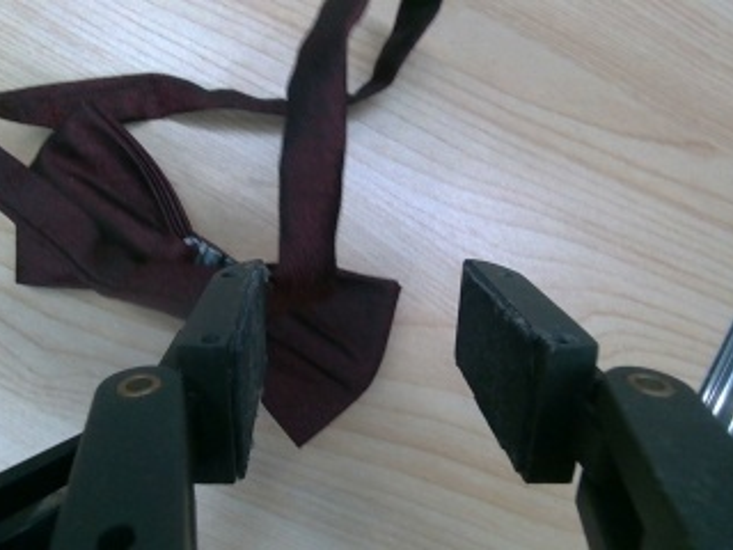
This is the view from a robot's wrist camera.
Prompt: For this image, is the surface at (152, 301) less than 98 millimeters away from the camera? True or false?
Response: False.

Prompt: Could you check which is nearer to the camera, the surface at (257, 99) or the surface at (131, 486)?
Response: The surface at (131, 486).

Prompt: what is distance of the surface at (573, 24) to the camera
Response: 173 millimeters.

